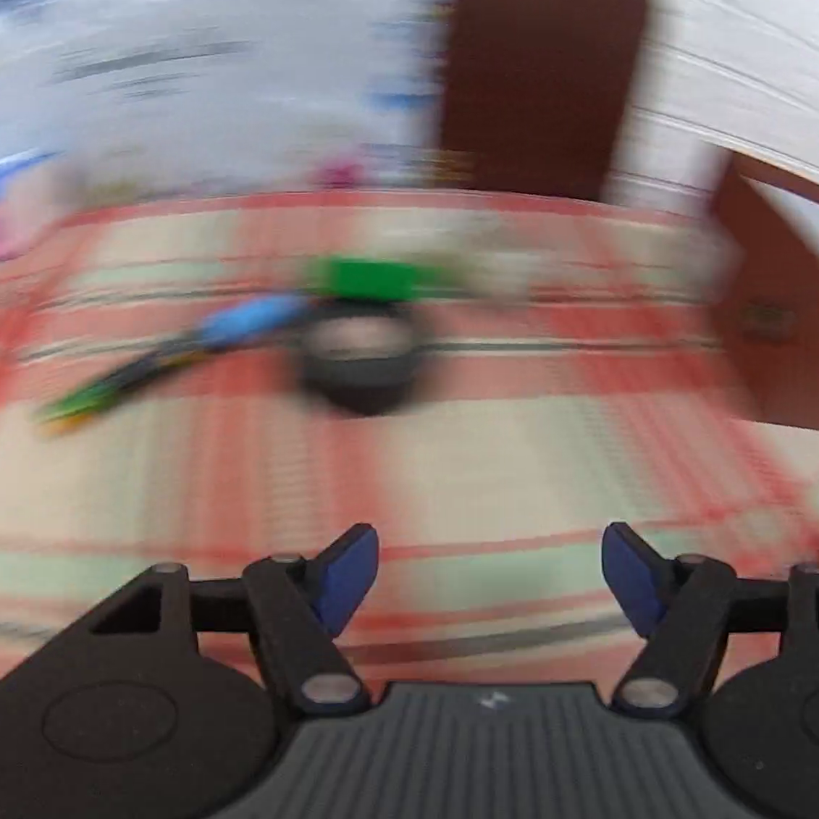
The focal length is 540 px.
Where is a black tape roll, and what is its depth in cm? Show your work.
Pixel: (360, 355)
Edge pixels: (295, 353), (423, 361)
Apparent size = sqrt((423 - 295)^2 + (361 - 353)^2) = 128 px
Real size: about 6.1 cm
Depth = focal length * real size / apparent size = 540 * 6.1 / 128 = 25.7 cm
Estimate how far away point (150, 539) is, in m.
0.17
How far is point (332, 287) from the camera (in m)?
0.26
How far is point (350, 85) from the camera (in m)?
0.38
